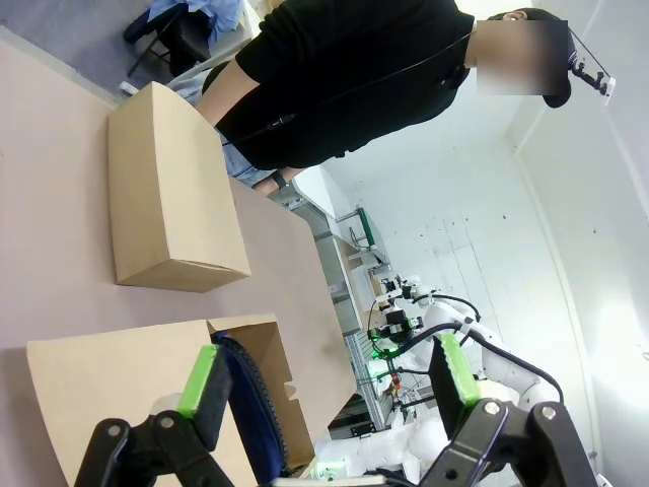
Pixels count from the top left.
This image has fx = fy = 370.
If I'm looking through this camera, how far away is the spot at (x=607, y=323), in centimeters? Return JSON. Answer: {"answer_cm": 228.5}
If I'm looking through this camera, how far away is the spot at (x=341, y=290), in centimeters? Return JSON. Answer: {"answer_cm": 201.4}
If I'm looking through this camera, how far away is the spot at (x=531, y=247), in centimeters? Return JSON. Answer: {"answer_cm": 303.3}
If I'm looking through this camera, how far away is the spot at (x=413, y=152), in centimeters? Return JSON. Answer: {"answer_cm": 321.7}
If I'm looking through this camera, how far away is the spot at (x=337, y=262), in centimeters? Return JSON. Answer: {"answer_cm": 203.9}
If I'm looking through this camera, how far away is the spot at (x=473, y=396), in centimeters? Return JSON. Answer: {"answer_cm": 9.7}
